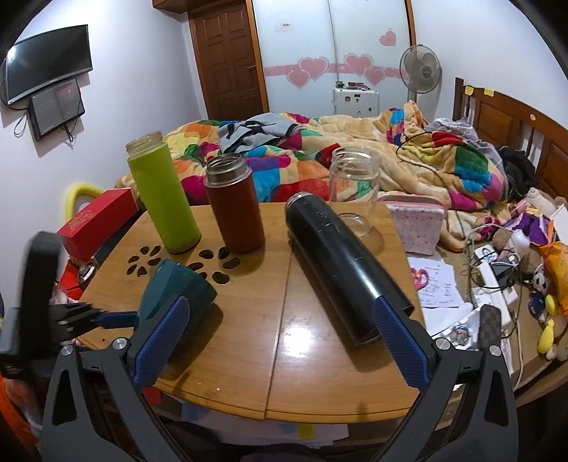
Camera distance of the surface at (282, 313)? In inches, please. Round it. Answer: 9 inches
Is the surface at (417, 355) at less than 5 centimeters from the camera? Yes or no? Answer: No
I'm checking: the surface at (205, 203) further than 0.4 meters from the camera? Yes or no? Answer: Yes
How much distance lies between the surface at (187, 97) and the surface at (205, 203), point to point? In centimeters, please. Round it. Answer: 251 centimeters
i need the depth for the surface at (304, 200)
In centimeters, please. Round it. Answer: 28 centimeters
